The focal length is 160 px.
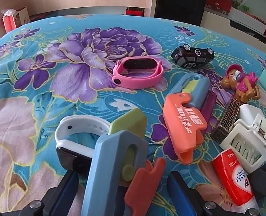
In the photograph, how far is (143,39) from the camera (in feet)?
0.92

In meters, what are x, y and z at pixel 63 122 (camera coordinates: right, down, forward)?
(-0.059, 0.011, 0.129)

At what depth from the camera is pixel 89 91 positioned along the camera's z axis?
0.18 meters

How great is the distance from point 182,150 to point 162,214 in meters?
0.05

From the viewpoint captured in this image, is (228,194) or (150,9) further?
(150,9)

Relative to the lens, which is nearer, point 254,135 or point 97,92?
point 254,135

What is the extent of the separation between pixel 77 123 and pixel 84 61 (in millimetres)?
118

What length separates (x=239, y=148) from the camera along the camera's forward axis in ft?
0.44

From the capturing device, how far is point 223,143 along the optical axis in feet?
0.47

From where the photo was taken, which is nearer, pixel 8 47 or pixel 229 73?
pixel 229 73

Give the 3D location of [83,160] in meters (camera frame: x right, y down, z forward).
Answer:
(-0.035, 0.037, 0.104)

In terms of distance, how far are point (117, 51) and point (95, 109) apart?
123mm

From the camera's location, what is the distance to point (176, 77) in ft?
0.70

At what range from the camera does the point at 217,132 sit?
0.493 feet

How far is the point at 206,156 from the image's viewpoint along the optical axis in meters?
0.14

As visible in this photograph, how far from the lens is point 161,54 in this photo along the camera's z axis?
0.25 m

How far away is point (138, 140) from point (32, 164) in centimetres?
9.7
